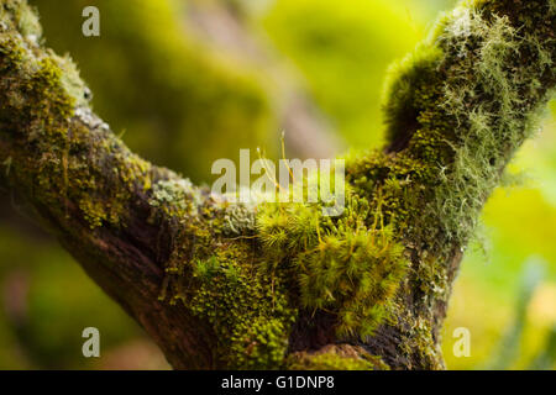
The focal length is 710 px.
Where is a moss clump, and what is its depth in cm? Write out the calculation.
Pixel: (335, 261)
Edge pixels: (262, 206), (391, 300)
Apparent size = √((391 - 262)² + (300 - 206)²) = 160 px
True size ≈ 6.0 cm
Depth = focal length × true size / apparent size = 710 × 6.0 / 160 = 26.6 cm
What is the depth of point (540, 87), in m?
0.284
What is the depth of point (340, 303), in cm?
26.8
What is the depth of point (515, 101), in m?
0.284
